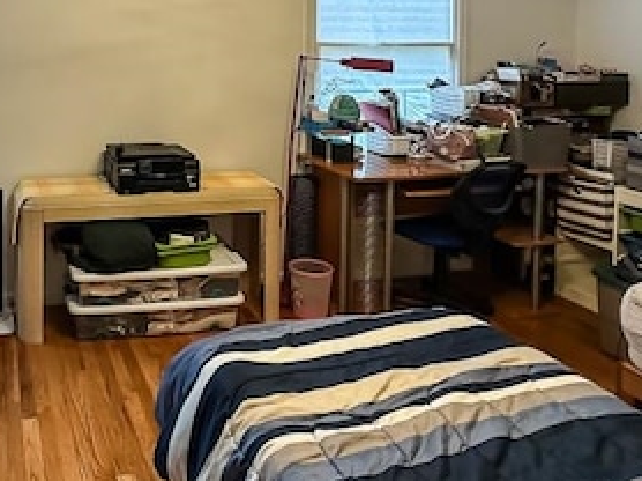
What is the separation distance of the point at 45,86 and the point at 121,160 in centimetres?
64

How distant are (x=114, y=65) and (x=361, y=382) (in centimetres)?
272

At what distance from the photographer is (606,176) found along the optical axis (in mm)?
4537

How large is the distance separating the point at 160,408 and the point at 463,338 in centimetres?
88

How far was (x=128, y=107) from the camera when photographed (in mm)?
4353

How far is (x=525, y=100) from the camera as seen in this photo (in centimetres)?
490

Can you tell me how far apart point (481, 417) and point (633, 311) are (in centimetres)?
132

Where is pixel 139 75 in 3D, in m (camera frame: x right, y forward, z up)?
(-0.97, 4.34, 0.88)

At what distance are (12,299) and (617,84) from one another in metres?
3.55

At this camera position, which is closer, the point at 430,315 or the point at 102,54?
the point at 430,315

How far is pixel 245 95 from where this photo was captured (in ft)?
15.1

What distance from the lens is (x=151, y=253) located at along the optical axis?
156 inches

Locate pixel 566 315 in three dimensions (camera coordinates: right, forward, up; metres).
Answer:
(1.27, 4.73, -0.38)

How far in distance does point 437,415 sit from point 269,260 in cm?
233

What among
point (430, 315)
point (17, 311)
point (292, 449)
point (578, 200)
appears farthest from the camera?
point (578, 200)

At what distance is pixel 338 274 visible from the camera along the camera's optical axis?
4.49m

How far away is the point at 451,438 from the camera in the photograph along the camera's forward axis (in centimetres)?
196

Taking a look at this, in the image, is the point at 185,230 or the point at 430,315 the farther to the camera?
the point at 185,230

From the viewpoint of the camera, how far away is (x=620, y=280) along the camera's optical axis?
3988mm

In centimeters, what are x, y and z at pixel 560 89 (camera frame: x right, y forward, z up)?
(131, 489, 86)

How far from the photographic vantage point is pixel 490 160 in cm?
431

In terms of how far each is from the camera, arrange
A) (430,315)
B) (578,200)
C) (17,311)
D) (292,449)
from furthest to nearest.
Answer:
(578,200) → (17,311) → (430,315) → (292,449)

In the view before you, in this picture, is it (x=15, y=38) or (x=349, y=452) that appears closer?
(x=349, y=452)
